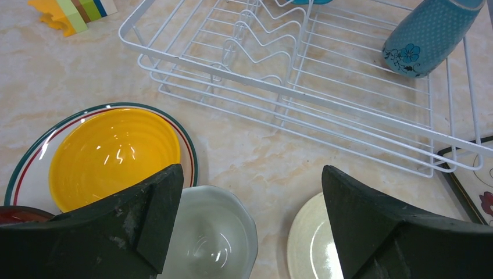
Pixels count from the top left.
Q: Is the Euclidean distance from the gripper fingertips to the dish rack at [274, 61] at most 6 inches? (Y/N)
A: N
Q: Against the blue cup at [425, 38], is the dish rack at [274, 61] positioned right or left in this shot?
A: left
